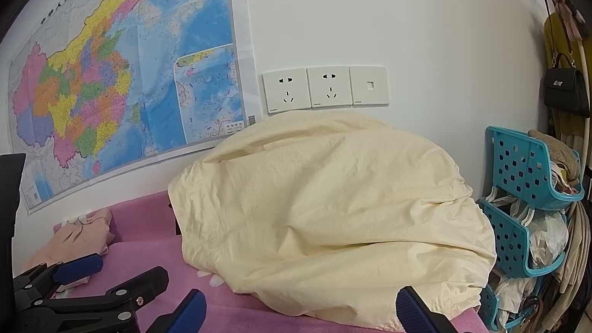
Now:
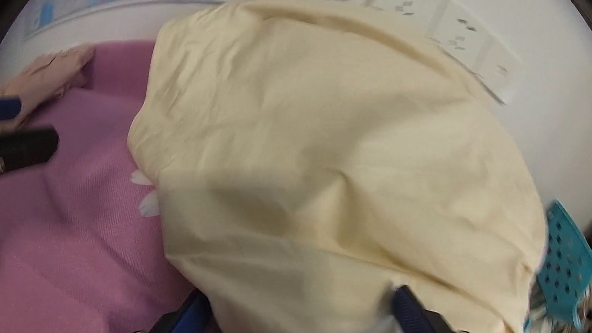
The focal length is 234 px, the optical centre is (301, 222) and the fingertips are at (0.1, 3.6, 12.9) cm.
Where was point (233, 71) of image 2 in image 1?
[221, 201]
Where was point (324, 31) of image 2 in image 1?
[252, 155]
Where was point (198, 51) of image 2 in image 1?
[197, 198]
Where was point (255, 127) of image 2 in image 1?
[247, 224]
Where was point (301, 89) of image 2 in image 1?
[255, 197]
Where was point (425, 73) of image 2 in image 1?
[314, 142]
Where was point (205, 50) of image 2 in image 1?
[200, 196]
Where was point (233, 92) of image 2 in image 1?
[227, 212]
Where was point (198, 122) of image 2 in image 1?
[218, 234]
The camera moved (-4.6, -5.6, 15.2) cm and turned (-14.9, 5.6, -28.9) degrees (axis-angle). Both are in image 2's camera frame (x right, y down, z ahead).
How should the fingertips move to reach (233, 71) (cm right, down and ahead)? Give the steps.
Match in image 1: (221, 201)
Lens distortion: too large to triangulate
Depth ~ 14.6 cm
Right of the camera ~ -5.1 cm
Down from the camera ~ -11.5 cm
From the fingertips = (right, down, depth) - fingertips = (-5.1, -11.5, 14.6) - (0.1, 3.6, 12.9) = (-5.2, -15.1, 1.7) cm
Between the fingers? no
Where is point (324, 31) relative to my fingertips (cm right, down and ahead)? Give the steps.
Match in image 1: (252, 155)
Lens distortion: too large to triangulate
Depth ~ 13.8 cm
Right of the camera ~ 1.8 cm
Down from the camera ~ -15.0 cm
From the fingertips = (right, down, depth) - fingertips = (1.8, -15.0, 13.8) - (0.1, 3.6, 12.9) = (1.7, -18.6, 0.9) cm
Between the fingers? no
